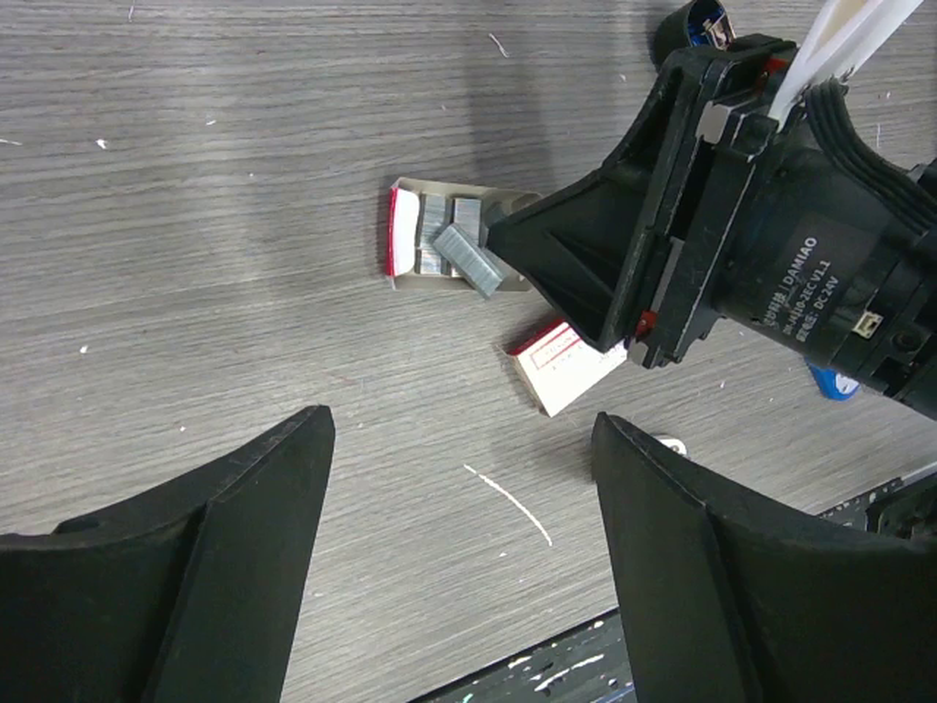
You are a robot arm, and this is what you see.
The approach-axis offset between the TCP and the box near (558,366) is 9 cm.
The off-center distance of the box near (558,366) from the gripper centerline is 4 cm right.
